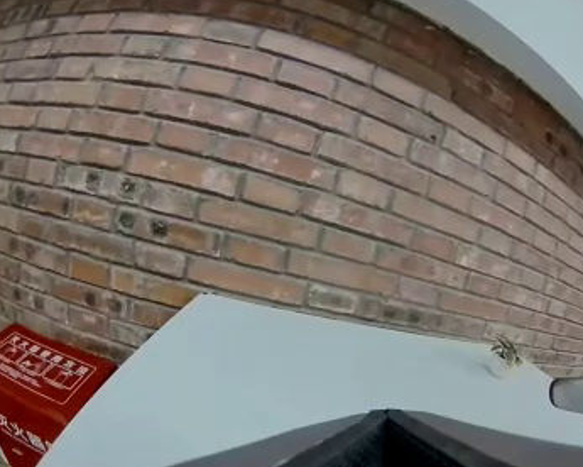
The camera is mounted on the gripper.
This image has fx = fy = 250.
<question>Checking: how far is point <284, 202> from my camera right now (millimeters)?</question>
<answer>~497 millimeters</answer>
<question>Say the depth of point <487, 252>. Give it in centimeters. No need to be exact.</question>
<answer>~48 centimeters</answer>
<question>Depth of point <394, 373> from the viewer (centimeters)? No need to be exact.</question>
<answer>~33 centimeters</answer>
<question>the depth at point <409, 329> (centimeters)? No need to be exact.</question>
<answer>~50 centimeters</answer>
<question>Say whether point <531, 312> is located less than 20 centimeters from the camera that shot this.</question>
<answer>no</answer>
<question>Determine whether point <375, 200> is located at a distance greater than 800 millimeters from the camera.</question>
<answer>no</answer>
